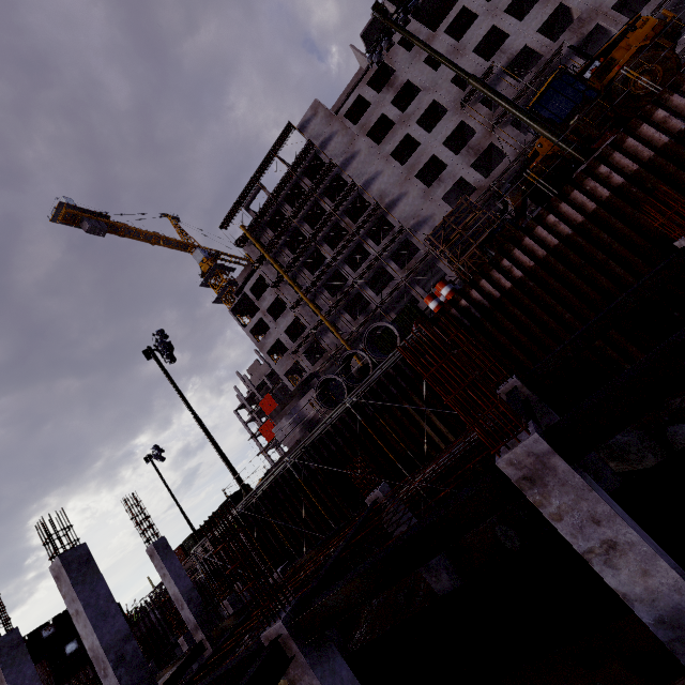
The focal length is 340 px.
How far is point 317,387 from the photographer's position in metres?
16.5

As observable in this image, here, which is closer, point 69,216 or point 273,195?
point 273,195

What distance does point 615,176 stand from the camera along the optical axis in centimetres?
1109

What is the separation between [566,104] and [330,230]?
25.3 meters

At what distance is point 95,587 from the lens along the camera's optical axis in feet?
27.0

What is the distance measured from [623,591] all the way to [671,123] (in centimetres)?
1360

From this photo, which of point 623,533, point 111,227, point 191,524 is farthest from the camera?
point 111,227

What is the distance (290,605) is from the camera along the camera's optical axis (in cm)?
591

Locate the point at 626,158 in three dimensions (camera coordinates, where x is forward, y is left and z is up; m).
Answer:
(10.96, -9.09, 5.87)

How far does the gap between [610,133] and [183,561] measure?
68220 mm

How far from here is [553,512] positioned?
391cm

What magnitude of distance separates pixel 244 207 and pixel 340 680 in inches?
1950

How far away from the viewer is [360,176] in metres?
39.8

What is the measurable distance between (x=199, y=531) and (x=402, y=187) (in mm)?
54697

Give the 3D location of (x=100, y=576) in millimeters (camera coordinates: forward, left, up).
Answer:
(8438, 5972, -5761)

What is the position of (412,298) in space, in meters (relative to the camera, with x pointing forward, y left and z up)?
(45.66, -9.35, 5.92)

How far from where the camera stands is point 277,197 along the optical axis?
44125 mm

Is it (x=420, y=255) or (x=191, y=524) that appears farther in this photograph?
(x=420, y=255)

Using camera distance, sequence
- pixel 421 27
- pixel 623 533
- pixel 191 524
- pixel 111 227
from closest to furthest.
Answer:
pixel 623 533 < pixel 191 524 < pixel 421 27 < pixel 111 227

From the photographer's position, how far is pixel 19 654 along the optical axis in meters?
9.97

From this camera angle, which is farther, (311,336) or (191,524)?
(311,336)

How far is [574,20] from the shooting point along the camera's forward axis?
101 ft

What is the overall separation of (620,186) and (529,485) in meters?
11.9
